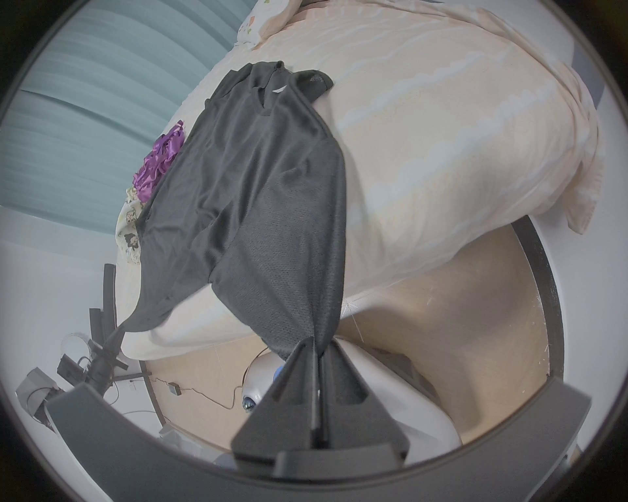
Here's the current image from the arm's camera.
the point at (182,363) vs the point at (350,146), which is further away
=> point at (182,363)
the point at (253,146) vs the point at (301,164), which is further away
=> point at (253,146)
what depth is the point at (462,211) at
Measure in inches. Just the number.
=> 4.0
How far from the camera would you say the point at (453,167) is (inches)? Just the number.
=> 3.5
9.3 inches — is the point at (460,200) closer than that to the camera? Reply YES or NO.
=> YES.
